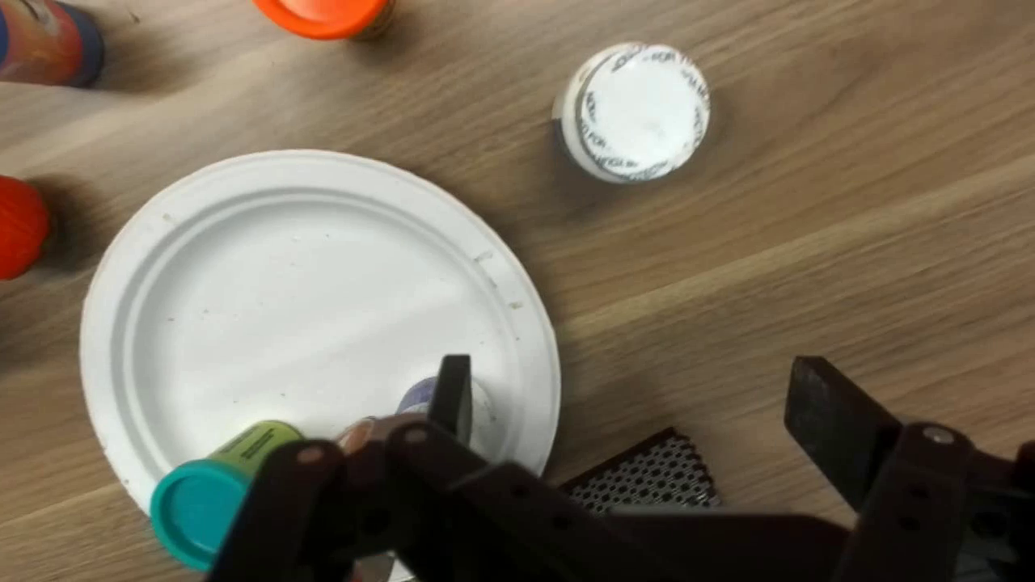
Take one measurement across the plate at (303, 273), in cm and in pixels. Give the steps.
Physical span: about 20.8 cm
Edge pixels: (80, 344), (540, 299)
Span in pixels = sqrt((540 - 80)^2 + (344 - 299)^2) = 462 px
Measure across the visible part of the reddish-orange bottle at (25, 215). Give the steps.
Physical span: about 3.6 cm
Edge pixels: (25, 183), (25, 271)
Span in pixels = 271 - 183 = 88 px
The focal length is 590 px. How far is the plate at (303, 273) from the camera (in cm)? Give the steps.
Depth = focal length * physical span / span in pixels = 590 * 20.8 / 462 = 26.6 cm
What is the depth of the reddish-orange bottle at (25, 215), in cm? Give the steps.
Depth = focal length * physical span / span in pixels = 590 * 3.6 / 88 = 24.1 cm
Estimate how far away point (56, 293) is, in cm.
27.8
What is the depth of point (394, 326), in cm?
28.5
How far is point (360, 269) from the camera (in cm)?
27.6
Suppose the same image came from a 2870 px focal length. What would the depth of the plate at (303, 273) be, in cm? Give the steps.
Depth = focal length * physical span / span in pixels = 2870 * 20.8 / 462 = 129.2 cm
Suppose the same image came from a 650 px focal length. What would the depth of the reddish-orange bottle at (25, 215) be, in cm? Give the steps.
Depth = focal length * physical span / span in pixels = 650 * 3.6 / 88 = 26.6 cm
